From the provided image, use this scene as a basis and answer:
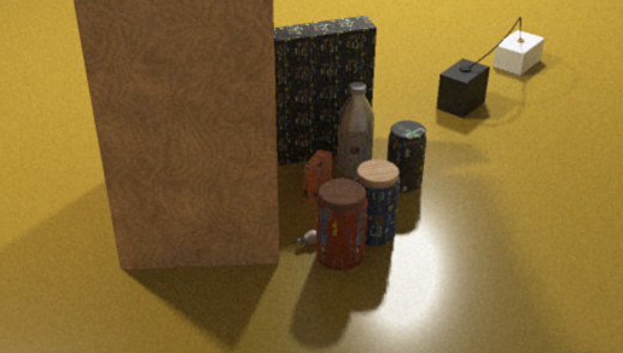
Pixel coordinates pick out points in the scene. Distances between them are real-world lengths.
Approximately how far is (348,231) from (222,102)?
0.310m

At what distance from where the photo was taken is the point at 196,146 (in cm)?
131.0

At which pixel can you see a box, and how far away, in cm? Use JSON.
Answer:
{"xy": [316, 174], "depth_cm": 156.6}

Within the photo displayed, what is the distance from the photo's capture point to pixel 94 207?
1593 mm

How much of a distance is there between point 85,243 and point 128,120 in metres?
0.338

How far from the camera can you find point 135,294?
1.391 meters

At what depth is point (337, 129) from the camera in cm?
170.4

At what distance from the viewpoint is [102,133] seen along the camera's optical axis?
128.2 centimetres

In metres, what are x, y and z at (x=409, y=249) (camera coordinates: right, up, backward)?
(0.176, -0.131, -1.495)

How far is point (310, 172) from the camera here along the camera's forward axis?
1.570 meters

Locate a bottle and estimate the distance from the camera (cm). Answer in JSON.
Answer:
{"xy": [354, 132], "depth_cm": 159.5}

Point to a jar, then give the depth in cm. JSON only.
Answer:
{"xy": [379, 200], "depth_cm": 143.6}

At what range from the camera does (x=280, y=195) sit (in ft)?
5.343

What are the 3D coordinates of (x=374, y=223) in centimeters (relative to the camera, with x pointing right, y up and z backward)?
(11.1, -8.2, -146.5)

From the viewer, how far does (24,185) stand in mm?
1652
